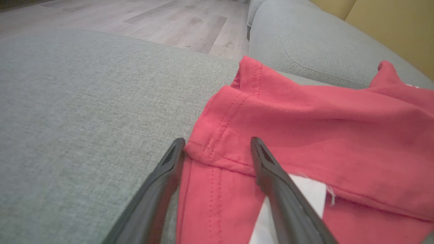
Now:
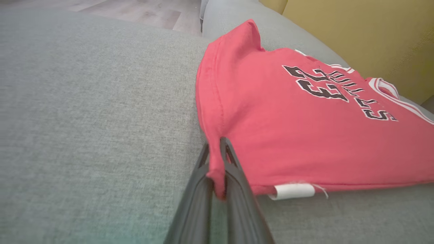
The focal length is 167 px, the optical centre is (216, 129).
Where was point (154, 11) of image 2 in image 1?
[201, 17]
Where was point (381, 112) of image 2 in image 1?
out of view
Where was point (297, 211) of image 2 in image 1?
out of view
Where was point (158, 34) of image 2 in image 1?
[208, 77]
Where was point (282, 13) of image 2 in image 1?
[345, 18]
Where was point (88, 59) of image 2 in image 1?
[82, 167]
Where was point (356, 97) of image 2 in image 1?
out of view
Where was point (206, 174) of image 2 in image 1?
moved
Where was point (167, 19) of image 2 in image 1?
[213, 25]
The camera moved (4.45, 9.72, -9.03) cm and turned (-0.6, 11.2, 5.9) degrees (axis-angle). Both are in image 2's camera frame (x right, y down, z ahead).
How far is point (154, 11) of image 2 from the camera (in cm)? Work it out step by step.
In image 1: (201, 17)
Lens distortion: small
With the camera's turn undone = (201, 17) rotated by (0.6, -11.2, -5.9) degrees = (154, 13)
Parallax in y = 13 - 11 = 2 px, too small to triangulate
Depth ~ 165.8 cm
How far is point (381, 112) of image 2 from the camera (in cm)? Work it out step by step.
In image 1: out of view, so can't triangulate
Depth ~ 21.5 cm
